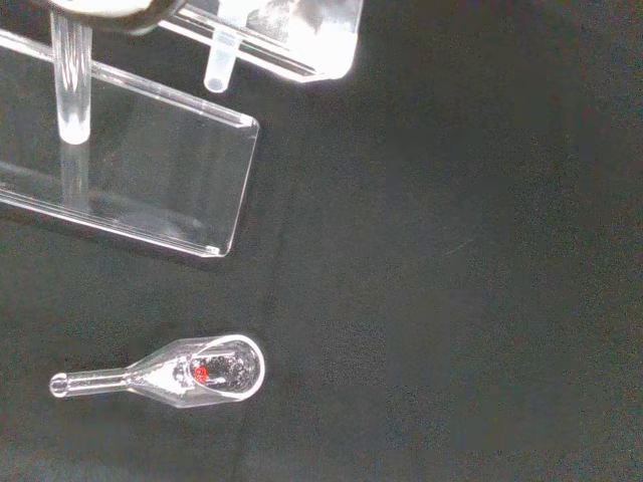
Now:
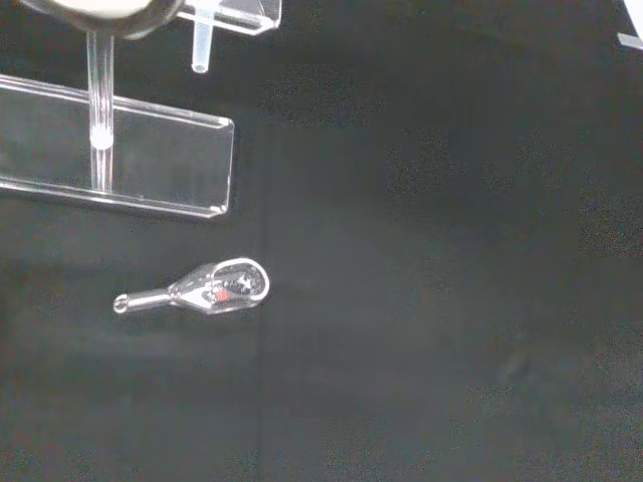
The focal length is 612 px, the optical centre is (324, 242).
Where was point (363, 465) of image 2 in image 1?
out of view
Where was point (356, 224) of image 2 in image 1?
[394, 286]
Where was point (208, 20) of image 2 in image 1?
[230, 49]
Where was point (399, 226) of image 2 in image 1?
[448, 294]
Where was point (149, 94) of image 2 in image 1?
[152, 65]
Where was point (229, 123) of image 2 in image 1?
[253, 123]
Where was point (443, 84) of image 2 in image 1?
[538, 97]
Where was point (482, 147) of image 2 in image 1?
[572, 192]
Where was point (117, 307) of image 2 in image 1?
[54, 389]
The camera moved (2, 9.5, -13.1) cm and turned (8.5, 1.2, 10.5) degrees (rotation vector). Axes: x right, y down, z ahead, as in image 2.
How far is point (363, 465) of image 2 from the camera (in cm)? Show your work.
In image 1: out of view, so can't triangulate
Depth by eye: about 42.5 cm
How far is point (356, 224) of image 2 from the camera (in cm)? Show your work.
In image 1: (394, 286)
Lens distortion: small
Without the rotation = (394, 286) rotated by (-8.5, -1.2, -10.5) degrees = (398, 365)
Parallax in y = 365 - 224 = 141 px
Pixels from centre = 365 - 242 = 123 px
Depth = (focal length * move down - pixels from centre * move ahead) / parallax = (612 * 9.5 - 123 * (-13.1)) / 141 = (5814 - (-1611.3)) / 141 = 7425.3 / 141 = 52.7 cm
